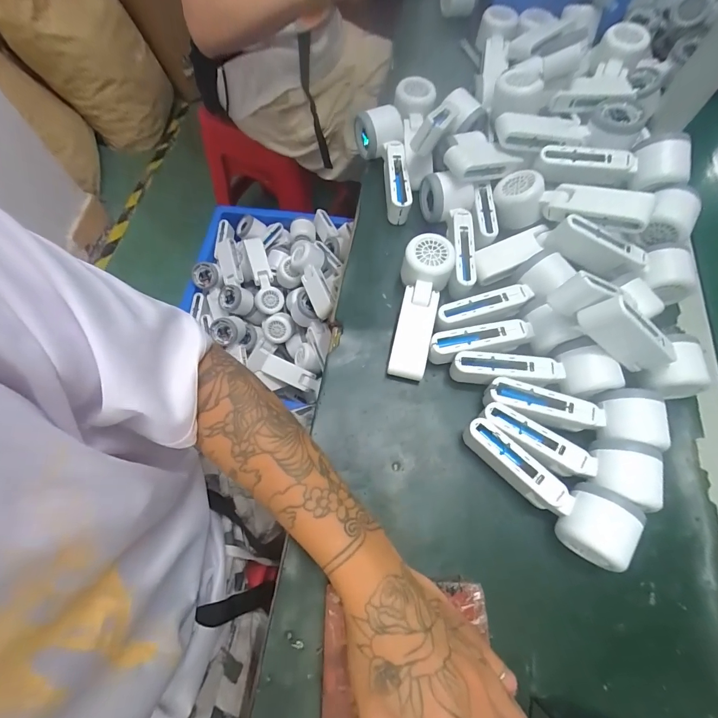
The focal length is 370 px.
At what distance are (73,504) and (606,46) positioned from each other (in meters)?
0.767

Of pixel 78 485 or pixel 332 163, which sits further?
pixel 332 163

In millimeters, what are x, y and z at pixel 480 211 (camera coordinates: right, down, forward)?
(149, -181, 462)

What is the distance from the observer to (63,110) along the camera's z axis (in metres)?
1.347

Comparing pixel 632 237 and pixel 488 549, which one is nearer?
pixel 488 549

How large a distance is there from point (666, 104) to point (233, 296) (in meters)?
0.796

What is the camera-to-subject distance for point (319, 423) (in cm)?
39.4

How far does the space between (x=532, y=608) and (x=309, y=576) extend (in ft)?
0.676

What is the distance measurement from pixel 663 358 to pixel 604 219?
16.6 centimetres

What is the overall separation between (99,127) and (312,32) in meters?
1.355

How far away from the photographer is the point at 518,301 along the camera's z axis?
0.409 m

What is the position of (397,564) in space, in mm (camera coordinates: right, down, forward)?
(29, 156, 283)

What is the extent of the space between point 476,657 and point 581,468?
182 mm

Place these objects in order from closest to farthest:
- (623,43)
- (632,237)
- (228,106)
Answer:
(632,237)
(623,43)
(228,106)

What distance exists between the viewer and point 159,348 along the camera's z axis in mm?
271

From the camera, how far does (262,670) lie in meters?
0.316

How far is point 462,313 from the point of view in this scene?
1.335ft

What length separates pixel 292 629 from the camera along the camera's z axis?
1.078 ft

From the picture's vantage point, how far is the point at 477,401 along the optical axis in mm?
409

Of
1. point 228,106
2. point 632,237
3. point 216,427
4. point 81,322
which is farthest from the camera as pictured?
point 228,106

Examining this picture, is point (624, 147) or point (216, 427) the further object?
point (624, 147)

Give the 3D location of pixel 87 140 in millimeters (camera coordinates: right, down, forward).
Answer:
(-1034, -834, 1427)

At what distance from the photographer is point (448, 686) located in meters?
0.232
